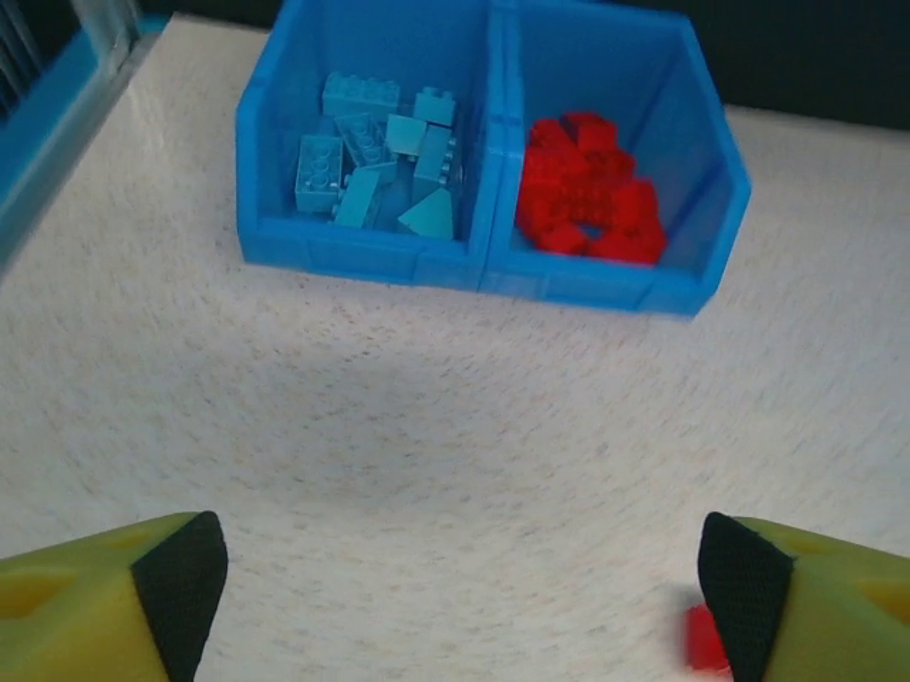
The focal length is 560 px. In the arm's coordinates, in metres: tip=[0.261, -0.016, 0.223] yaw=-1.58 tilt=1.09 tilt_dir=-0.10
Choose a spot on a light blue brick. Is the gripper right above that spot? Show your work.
Light blue brick: pixel (317, 185)
Spot straight below the gripper: (396, 658)
Offset right in the picture ≈ -0.079 m
Offset up in the picture ≈ 0.295 m
Picture right, in the arm's axes = (cos(yaw), sin(yaw)) = (cos(-1.58), sin(-1.58)) = (-0.009, -1.000)
Picture up, in the arm's axes = (-sin(yaw), cos(yaw)) = (1.000, -0.009)
Move = offset right * picture right + offset up * picture up = -0.079 * (-0.009, -1.000) + 0.295 * (1.000, -0.009) = (0.296, 0.076) m
New position = tip + move = (0.261, -0.016) + (0.296, 0.076) = (0.557, 0.060) m
Distance to move = sqrt(0.296^2 + 0.076^2) = 0.306 m
Lined up (within 0.02 m)? 0.306 >= 0.02, so no
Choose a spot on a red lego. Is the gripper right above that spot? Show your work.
Red lego: pixel (705, 654)
Spot straight below the gripper: (396, 658)
Offset right in the picture ≈ 0.151 m
Offset up in the picture ≈ 0.002 m
Picture right, in the arm's axes = (cos(yaw), sin(yaw)) = (cos(-1.58), sin(-1.58)) = (-0.009, -1.000)
Picture up, in the arm's axes = (-sin(yaw), cos(yaw)) = (1.000, -0.009)
Move = offset right * picture right + offset up * picture up = 0.151 * (-0.009, -1.000) + 0.002 * (1.000, -0.009) = (0.001, -0.151) m
New position = tip + move = (0.261, -0.016) + (0.001, -0.151) = (0.262, -0.167) m
Distance to move = sqrt(0.001^2 + (-0.151)^2) = 0.151 m
Lined up (within 0.02 m)? 0.151 >= 0.02, so no
